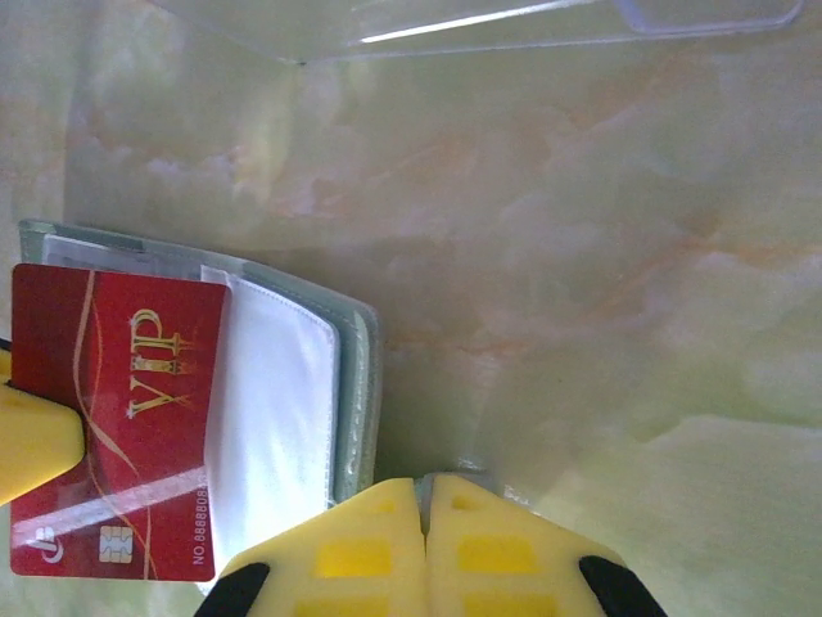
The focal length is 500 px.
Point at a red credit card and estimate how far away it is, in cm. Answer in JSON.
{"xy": [116, 423], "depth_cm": 12.9}
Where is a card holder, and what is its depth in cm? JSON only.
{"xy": [353, 386], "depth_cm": 10.6}
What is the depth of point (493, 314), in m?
0.103
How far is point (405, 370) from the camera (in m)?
0.114
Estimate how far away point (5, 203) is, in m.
0.190
